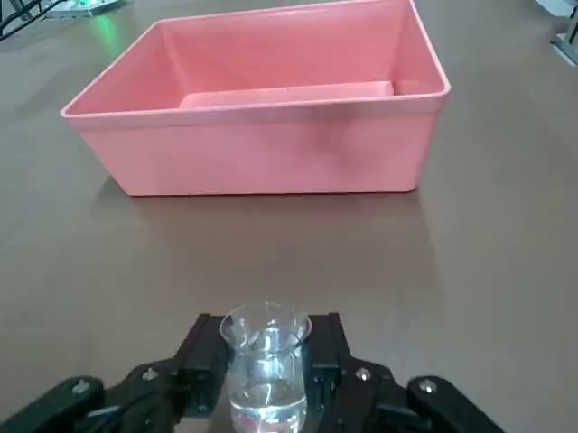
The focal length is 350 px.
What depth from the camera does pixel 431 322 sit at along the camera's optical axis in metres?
0.239

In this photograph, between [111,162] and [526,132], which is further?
[526,132]

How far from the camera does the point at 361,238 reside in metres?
0.297

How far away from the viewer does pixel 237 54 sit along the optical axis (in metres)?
0.473

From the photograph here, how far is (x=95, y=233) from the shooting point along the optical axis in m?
0.339

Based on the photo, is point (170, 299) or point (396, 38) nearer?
point (170, 299)

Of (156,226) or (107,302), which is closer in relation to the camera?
(107,302)

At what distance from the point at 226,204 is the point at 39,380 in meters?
0.199

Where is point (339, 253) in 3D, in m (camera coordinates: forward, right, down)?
(0.289, 0.039, 0.027)

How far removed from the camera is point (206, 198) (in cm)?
35.5

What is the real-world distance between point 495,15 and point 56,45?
0.885 m

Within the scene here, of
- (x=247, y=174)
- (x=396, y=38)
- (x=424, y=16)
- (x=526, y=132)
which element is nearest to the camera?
(x=247, y=174)

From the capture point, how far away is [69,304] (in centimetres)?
28.4

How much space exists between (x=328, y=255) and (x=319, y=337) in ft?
0.538

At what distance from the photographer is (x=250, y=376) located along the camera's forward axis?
0.127 meters

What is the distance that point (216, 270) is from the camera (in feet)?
0.957

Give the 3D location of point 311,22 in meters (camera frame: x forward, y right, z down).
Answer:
(0.434, 0.024, -0.248)

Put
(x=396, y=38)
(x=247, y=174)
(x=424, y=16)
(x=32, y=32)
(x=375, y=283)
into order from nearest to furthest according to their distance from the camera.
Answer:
(x=375, y=283) < (x=247, y=174) < (x=396, y=38) < (x=424, y=16) < (x=32, y=32)

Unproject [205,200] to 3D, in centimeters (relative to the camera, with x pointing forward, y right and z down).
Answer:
(35.3, -8.7, -2.0)

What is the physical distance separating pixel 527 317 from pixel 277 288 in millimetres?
176

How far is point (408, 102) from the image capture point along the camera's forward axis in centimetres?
25.2

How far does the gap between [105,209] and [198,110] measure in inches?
6.57
